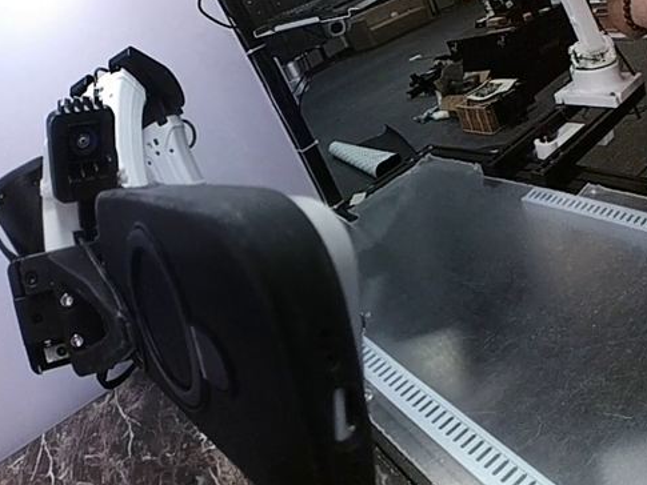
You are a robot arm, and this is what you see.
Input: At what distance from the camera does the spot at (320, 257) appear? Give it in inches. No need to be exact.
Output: Around 3 in.
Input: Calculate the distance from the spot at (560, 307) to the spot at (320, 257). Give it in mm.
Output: Just about 473 mm.
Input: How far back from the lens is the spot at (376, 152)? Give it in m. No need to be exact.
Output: Looks like 3.29 m.
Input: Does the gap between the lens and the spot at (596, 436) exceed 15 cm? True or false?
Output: true
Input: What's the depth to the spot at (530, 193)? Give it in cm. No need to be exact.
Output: About 67 cm from the camera.
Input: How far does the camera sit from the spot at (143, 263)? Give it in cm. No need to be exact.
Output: About 13 cm.
